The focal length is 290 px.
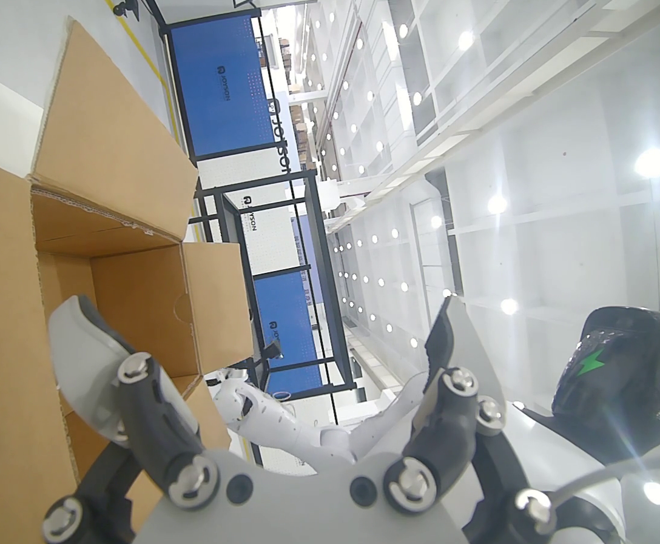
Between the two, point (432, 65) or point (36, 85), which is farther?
point (432, 65)

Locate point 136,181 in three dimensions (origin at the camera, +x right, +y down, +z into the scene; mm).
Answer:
(-208, -99, 295)

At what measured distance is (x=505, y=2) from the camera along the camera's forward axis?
3685 mm

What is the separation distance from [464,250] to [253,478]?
18.045 ft

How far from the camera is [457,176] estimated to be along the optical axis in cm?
502.8

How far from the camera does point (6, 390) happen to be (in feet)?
0.397

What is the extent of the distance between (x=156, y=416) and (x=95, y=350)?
0.105 feet

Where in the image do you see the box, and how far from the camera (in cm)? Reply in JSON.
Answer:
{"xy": [131, 276], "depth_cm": 44.9}

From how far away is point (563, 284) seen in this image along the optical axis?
3988 millimetres

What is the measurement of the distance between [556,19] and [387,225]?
402.2 cm

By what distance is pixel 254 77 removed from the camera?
3.344m

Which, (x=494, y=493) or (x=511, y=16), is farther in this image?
(x=511, y=16)

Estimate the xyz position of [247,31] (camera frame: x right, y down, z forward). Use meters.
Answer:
(-0.942, -2.791, 3.287)

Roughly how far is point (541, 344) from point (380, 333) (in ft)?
10.835

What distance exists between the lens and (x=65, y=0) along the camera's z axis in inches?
51.74

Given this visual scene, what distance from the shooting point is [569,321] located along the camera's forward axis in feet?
12.940

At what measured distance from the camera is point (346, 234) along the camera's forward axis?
7162 millimetres

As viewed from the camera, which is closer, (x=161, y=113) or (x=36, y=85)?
(x=36, y=85)
